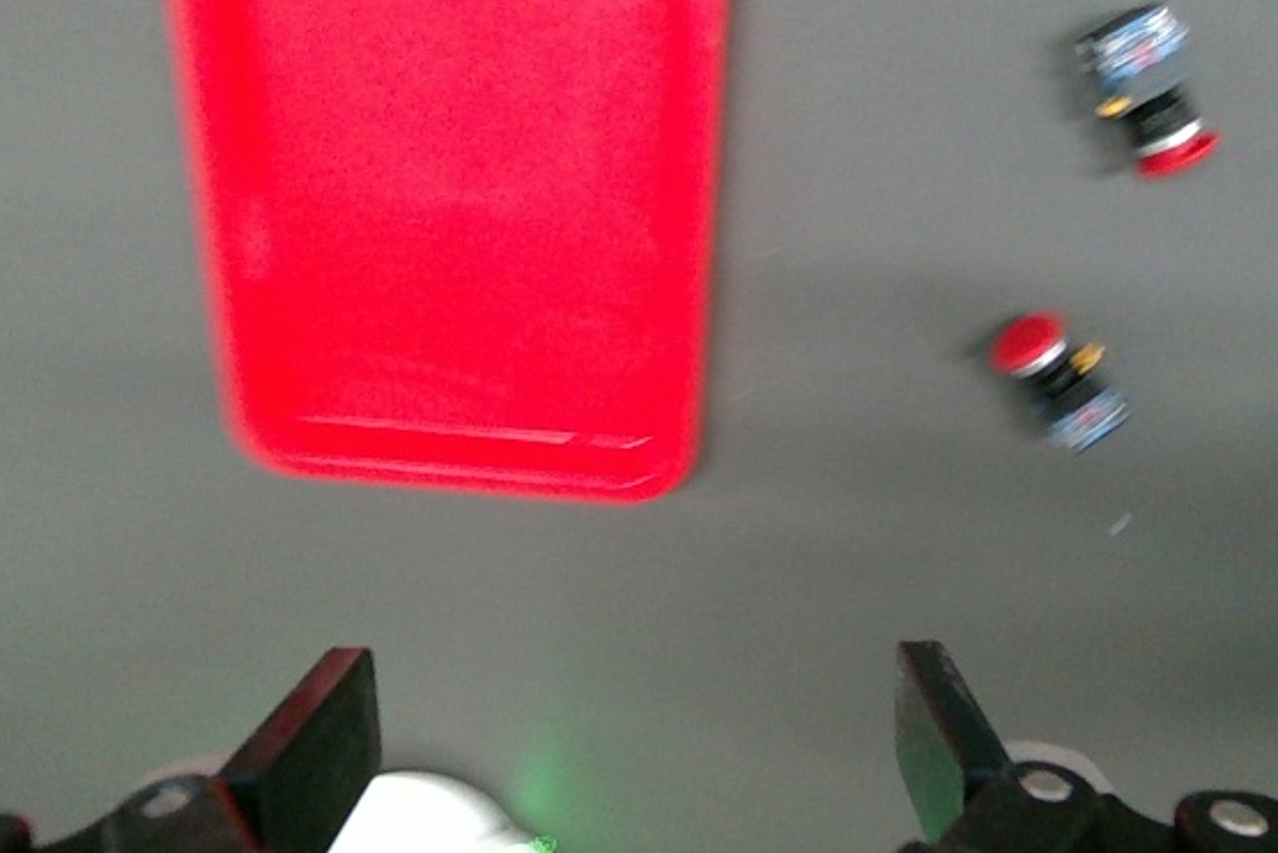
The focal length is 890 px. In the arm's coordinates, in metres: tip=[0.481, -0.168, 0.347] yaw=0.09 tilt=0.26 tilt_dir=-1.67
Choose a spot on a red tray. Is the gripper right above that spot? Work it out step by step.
Red tray: at (447, 51)
Going straight down, the gripper lands at: (707, 267)
Error right in the image ≈ -0.133 m
Error up in the image ≈ 0.114 m
Image right, in the arm's axes = (cos(yaw), sin(yaw)) = (cos(0.09), sin(0.09)) = (0.996, 0.090)
Image up, in the arm's axes = (-sin(yaw), cos(yaw)) = (-0.090, 0.996)
Move = error right · image right + error up · image up = -0.133 · (0.996, 0.090) + 0.114 · (-0.090, 0.996) = (-0.143, 0.102) m
Target = tip + move = (0.481, -0.168) + (-0.143, 0.102) = (0.338, -0.066) m
Length of the move = √((-0.143)² + 0.102²) = 0.176 m
Lined up (within 0.02 m)? 0.176 ≥ 0.02, so no
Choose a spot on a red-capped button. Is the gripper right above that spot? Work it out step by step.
Red-capped button: at (1028, 343)
Going straight down, the gripper lands at: (707, 267)
Error right in the image ≈ 0.173 m
Error up in the image ≈ -0.040 m
Image right, in the arm's axes = (cos(yaw), sin(yaw)) = (cos(0.09), sin(0.09)) = (0.996, 0.090)
Image up, in the arm's axes = (-sin(yaw), cos(yaw)) = (-0.090, 0.996)
Move = error right · image right + error up · image up = 0.173 · (0.996, 0.090) + (-0.040) · (-0.090, 0.996) = (0.176, -0.024) m
Target = tip + move = (0.481, -0.168) + (0.176, -0.024) = (0.657, -0.192) m
Length of the move = √(0.176² + (-0.024)²) = 0.178 m
Lined up (within 0.02 m)? 0.178 ≥ 0.02, so no
